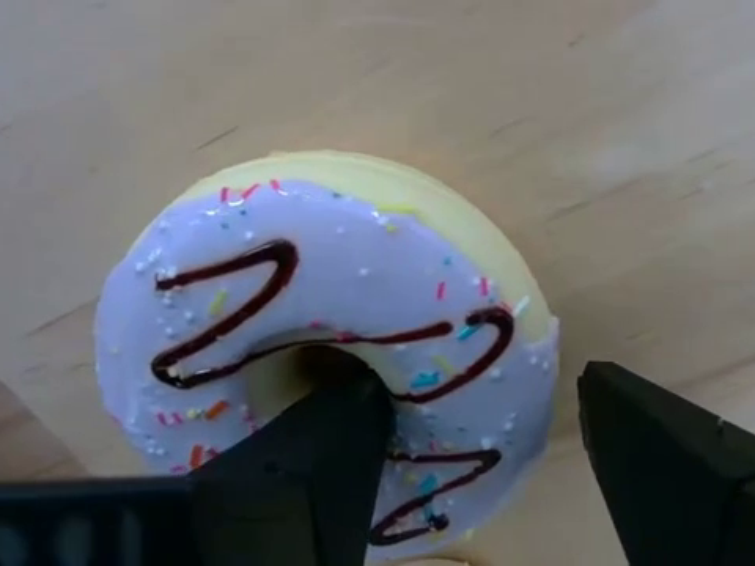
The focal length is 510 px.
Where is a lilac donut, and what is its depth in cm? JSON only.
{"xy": [326, 301], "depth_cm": 7.6}
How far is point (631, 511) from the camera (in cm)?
8.2
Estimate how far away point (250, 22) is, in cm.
8.8
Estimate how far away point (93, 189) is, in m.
0.100
